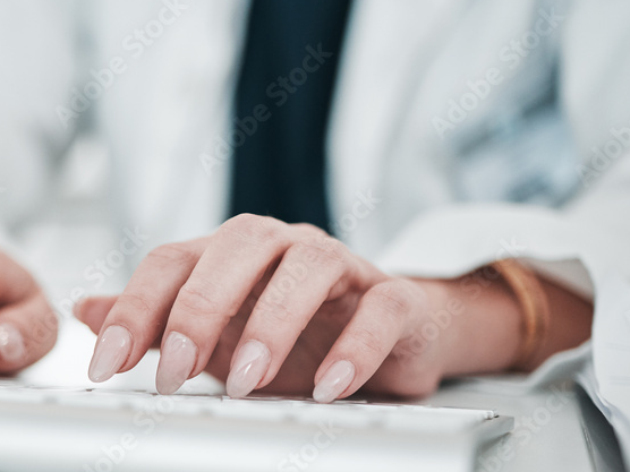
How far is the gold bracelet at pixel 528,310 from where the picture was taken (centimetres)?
~39.0 centimetres.
